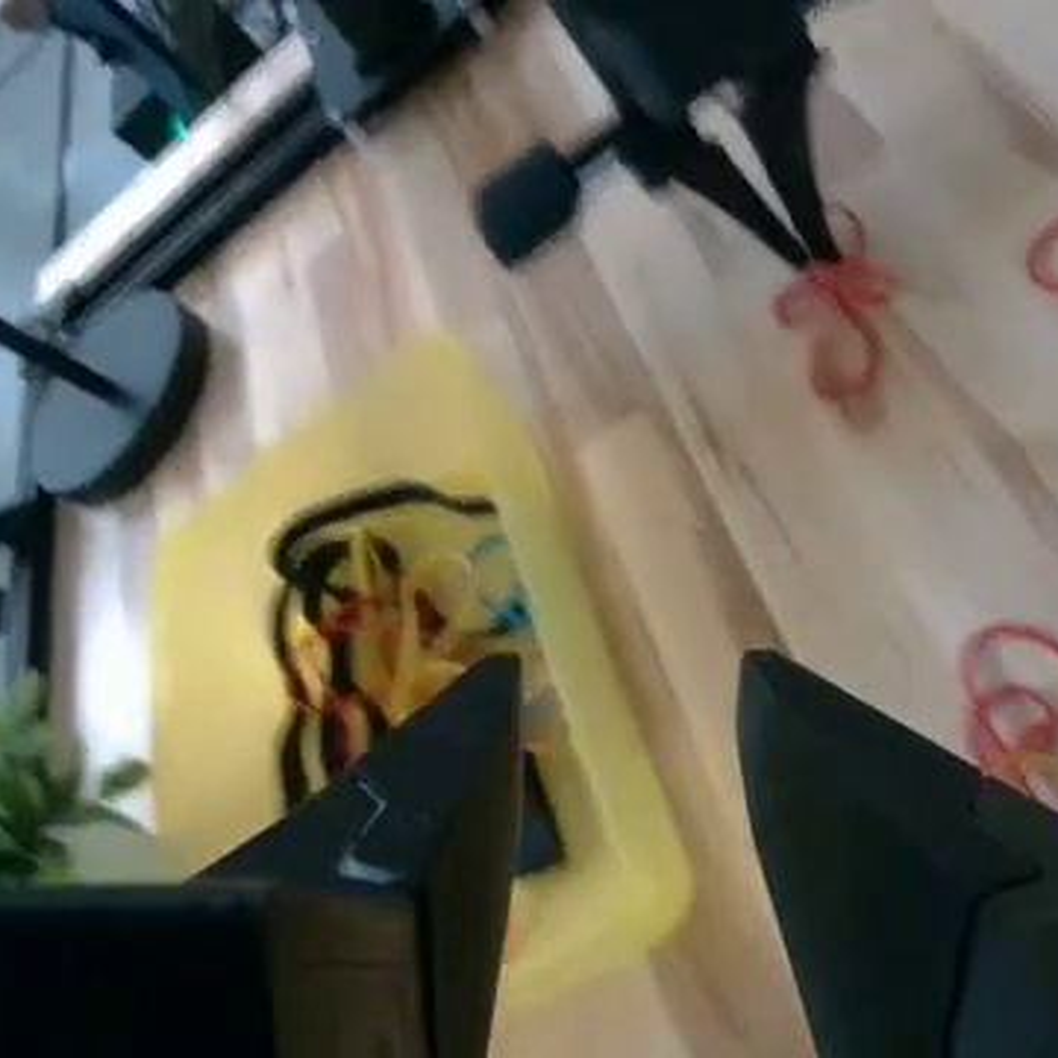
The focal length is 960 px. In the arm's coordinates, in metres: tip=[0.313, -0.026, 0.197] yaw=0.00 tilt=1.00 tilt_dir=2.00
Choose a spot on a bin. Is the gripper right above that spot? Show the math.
Bin: at (386, 683)
Where the gripper would land: (1013, 919)
Gap right in the image ≈ -0.213 m
Gap up in the image ≈ 0.105 m
Image right, in the arm's axes = (cos(yaw), sin(yaw)) = (cos(0.00), sin(0.00)) = (1.000, 0.000)
Image up, in the arm's axes = (-sin(yaw), cos(yaw)) = (0.000, 1.000)
Move = gap right × image right + gap up × image up = -0.213 × (1.000, 0.000) + 0.105 × (0.000, 1.000) = (-0.213, 0.105) m
New position = tip + move = (0.313, -0.026) + (-0.213, 0.105) = (0.100, 0.079) m
Distance to move = √((-0.213)² + 0.105²) = 0.237 m
Lined up (within 0.02 m)? 0.237 ≥ 0.02, so no
